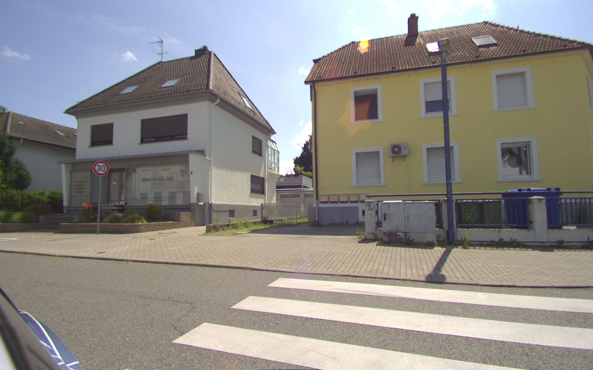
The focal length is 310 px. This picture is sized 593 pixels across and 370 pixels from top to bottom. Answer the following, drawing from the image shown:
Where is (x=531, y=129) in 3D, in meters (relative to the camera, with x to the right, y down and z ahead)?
(10.13, -2.26, 13.01)

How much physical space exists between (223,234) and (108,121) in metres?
13.9

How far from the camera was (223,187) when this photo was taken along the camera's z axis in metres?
19.0

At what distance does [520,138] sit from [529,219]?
6.13m

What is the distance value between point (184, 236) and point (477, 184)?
1230cm

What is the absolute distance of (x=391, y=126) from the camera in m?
14.6

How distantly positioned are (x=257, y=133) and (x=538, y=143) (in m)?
17.4

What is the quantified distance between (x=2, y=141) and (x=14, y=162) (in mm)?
1992

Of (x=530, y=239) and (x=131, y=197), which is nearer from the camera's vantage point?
(x=530, y=239)

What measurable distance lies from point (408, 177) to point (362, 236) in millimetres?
6166

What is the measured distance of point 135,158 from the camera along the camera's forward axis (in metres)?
17.4

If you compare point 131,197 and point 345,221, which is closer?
point 345,221

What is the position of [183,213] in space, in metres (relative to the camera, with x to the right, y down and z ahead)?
(-5.45, 1.45, 15.47)

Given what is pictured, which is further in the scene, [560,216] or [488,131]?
[488,131]

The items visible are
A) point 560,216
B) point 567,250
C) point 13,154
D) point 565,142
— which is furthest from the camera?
point 13,154

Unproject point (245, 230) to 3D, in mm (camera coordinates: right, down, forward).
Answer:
(-1993, 1936, 13101)

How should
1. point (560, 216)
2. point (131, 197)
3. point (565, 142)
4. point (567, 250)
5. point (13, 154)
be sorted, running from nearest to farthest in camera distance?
1. point (567, 250)
2. point (560, 216)
3. point (565, 142)
4. point (131, 197)
5. point (13, 154)

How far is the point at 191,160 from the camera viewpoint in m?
16.5

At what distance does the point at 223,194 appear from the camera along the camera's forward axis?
62.3ft

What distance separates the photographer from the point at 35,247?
9.52m

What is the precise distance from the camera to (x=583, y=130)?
12513 millimetres

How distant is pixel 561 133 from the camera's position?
1270 centimetres

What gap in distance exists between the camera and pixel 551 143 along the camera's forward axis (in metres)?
12.8
